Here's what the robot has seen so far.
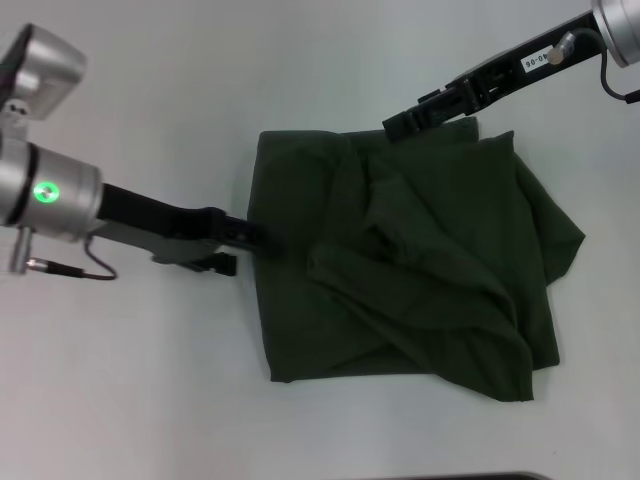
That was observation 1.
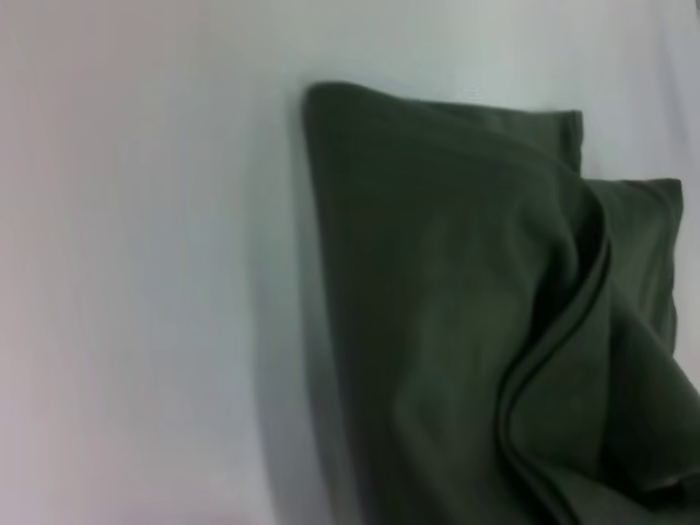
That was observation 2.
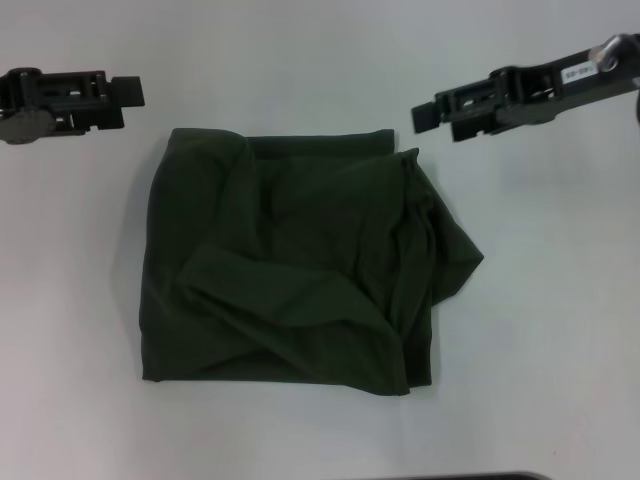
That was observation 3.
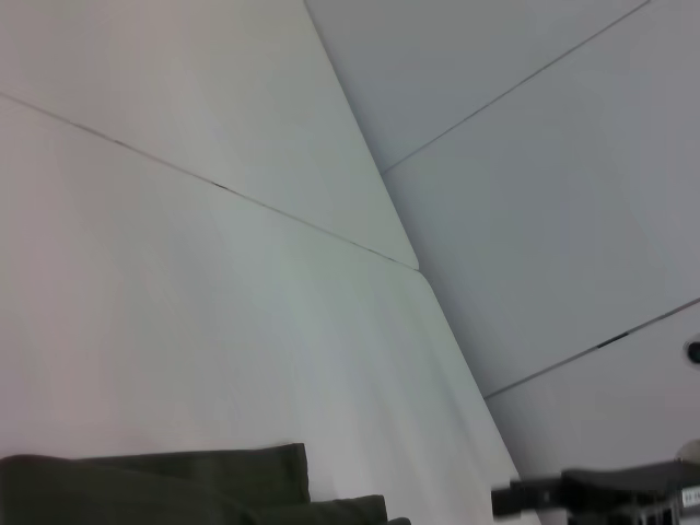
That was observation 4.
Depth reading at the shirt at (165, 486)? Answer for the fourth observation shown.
314 mm
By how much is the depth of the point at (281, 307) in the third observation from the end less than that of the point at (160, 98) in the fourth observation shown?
352 mm
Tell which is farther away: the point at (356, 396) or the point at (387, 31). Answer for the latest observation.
The point at (387, 31)
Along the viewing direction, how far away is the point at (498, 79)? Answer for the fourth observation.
965 mm
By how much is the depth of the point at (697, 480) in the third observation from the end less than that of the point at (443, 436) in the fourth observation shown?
454 mm
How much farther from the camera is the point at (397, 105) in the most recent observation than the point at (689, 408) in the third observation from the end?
787 mm
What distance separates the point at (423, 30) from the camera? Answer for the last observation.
1025 mm
